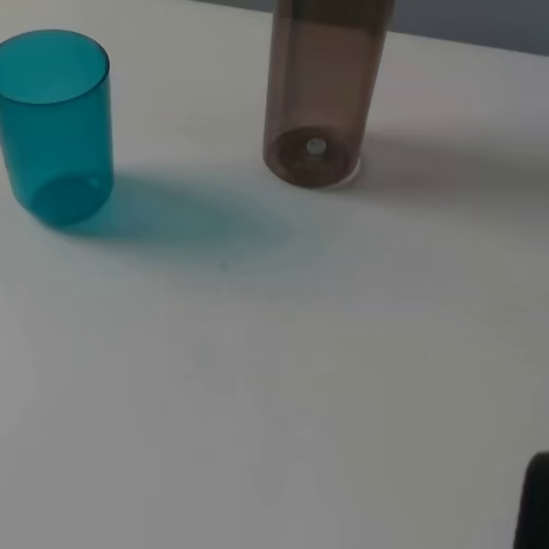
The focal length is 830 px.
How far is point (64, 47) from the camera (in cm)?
47.8
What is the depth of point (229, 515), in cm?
38.2
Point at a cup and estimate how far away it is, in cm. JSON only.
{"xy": [45, 78], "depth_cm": 49.2}
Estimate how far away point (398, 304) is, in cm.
46.7
